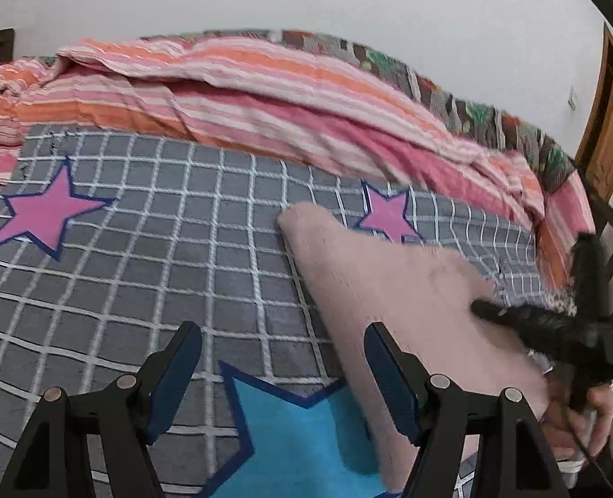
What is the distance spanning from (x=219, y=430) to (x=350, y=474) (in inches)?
3.44

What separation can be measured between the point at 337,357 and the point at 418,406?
15.5cm

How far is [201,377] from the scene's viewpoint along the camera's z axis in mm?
160

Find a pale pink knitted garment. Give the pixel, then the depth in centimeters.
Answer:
(387, 284), 24.8 centimeters

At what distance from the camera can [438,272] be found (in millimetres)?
282

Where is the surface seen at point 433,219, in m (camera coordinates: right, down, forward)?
(0.211, -0.049, 0.426)

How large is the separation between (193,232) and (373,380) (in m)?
0.235

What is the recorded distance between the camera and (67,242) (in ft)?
0.660

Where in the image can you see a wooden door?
(612, 112)

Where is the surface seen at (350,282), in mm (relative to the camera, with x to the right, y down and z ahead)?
(38, 29, 235)

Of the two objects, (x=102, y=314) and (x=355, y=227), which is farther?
(x=355, y=227)

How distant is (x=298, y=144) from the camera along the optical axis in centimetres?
37.9

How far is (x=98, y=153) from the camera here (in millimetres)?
278

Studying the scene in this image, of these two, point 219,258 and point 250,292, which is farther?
point 219,258

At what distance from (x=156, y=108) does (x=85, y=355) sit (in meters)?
0.335

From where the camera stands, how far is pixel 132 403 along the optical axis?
2.34 inches

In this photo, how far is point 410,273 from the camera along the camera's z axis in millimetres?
271

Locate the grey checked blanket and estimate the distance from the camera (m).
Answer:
(152, 257), 0.235 m

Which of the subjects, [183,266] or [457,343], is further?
[183,266]

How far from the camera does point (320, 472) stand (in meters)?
0.128
